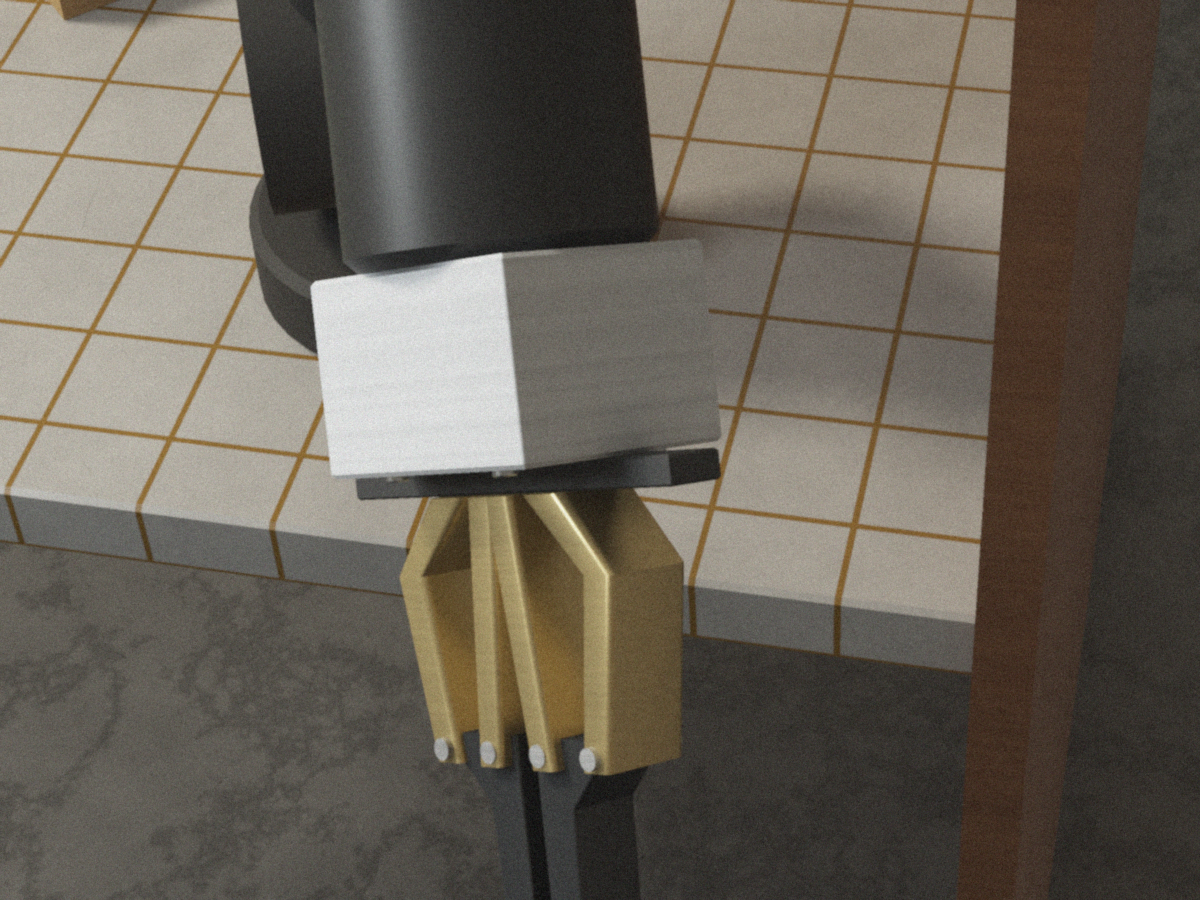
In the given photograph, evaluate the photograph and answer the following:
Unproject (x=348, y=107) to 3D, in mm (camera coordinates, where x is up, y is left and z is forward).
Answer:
(65, 48, 503)

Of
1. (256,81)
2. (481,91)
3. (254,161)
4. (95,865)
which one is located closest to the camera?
(481,91)

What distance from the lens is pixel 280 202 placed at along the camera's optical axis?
0.898m

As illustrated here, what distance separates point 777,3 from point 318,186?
0.275 m

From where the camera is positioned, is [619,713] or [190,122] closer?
[619,713]

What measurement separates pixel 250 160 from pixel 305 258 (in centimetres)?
11.3

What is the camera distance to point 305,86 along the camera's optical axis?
866 millimetres

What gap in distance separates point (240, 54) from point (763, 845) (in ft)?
3.109

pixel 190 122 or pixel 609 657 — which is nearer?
pixel 609 657

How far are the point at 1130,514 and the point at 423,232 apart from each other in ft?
5.438

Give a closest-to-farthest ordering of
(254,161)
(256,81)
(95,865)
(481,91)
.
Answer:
(481,91) < (256,81) < (254,161) < (95,865)

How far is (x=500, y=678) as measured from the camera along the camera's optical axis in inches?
20.50

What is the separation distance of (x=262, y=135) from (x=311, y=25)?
0.131 feet

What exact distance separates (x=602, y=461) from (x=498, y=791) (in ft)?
0.251

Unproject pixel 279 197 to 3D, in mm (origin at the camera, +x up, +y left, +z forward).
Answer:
(86, 109, 893)

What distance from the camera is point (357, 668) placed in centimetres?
201.7

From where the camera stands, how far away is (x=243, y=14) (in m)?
0.865

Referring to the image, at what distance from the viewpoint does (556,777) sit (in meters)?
0.514

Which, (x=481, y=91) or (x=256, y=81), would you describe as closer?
(x=481, y=91)

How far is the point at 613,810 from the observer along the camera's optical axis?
518 mm

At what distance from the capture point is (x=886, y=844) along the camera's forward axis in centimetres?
187.3

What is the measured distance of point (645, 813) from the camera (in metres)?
1.904

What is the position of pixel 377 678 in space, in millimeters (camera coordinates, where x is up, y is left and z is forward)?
(-174, 170, 2009)
